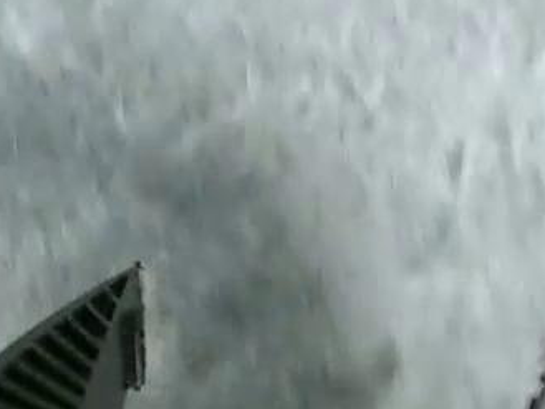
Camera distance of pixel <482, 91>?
244 millimeters

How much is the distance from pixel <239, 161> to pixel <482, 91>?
84 millimeters

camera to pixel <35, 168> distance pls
197 millimeters

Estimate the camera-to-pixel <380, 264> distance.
225 millimeters

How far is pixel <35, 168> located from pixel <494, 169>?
140 millimeters

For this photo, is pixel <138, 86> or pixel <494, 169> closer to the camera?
Pixel <138, 86>

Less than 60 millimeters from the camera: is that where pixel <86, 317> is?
No

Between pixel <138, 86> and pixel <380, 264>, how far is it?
87 millimeters

